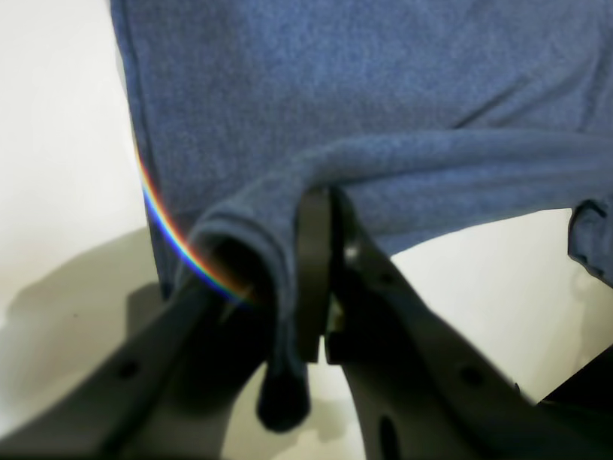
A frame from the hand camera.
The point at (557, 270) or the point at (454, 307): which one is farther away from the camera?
The point at (557, 270).
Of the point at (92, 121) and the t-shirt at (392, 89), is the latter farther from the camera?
Yes.
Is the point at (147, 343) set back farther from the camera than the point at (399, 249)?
No.
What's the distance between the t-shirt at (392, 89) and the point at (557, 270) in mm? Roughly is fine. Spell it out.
Two hundred thirty-five millimetres.
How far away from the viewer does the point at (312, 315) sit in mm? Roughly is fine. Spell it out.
Ninety-seven millimetres.
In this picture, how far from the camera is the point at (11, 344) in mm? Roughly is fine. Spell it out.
One hundred forty-four millimetres.
